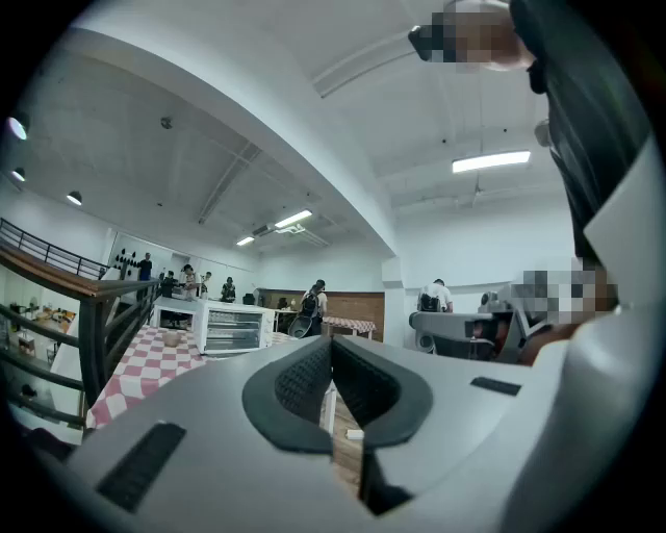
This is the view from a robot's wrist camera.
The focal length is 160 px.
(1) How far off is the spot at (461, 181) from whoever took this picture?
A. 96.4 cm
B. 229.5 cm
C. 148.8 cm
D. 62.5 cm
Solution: B.
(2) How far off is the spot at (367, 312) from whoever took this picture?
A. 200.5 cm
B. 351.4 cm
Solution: B.
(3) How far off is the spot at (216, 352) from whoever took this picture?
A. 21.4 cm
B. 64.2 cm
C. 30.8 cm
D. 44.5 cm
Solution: B.
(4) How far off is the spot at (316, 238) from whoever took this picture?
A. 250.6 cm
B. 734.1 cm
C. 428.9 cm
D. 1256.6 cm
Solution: C.
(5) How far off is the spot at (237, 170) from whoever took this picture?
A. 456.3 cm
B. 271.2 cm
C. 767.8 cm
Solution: B.
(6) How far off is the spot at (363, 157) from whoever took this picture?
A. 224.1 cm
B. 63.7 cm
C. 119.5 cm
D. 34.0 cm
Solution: A.
